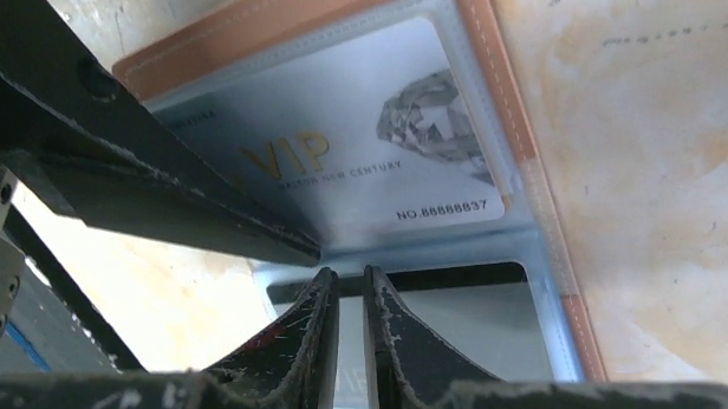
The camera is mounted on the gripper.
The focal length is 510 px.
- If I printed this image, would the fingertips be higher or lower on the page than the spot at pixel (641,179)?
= lower
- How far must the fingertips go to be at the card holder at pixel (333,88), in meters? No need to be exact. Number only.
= 0.06
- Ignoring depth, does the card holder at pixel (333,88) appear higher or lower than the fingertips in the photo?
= higher
